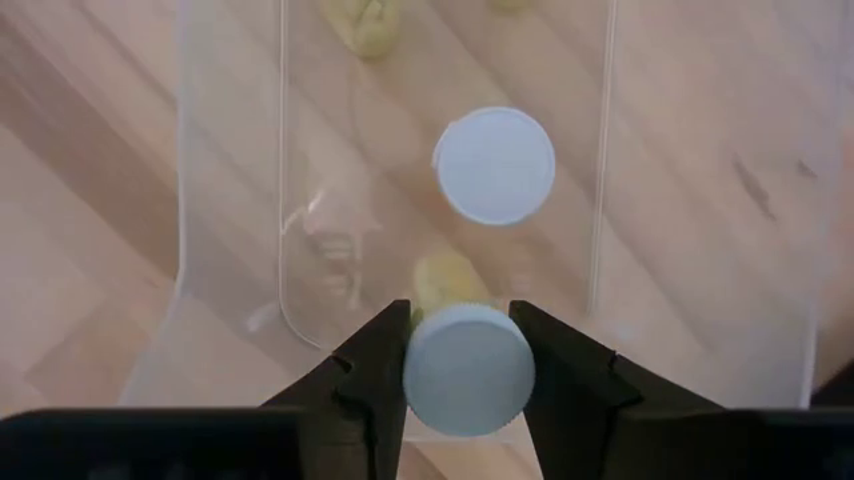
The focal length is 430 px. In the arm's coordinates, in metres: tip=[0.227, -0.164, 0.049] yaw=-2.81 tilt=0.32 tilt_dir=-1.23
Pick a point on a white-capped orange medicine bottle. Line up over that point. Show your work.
White-capped orange medicine bottle: at (466, 367)
Spot straight below the gripper: (465, 316)
Offset right in the image ≈ -0.003 m
Offset up in the image ≈ -0.004 m
Image right, in the arm's axes = (cos(yaw), sin(yaw)) = (cos(-2.81), sin(-2.81)) = (-0.946, -0.326)
Image up, in the arm's axes = (-sin(yaw), cos(yaw)) = (0.326, -0.946)
Move = offset right × image right + offset up × image up = -0.003 × (-0.946, -0.326) + (-0.004) × (0.326, -0.946) = (0.002, 0.005) m
Target = tip + move = (0.227, -0.164) + (0.002, 0.005) = (0.229, -0.159) m
Distance to move = √(0.002² + 0.005²) = 0.005 m
Lined up to begin with (within 0.02 m)? 0.005 < 0.02, so yes
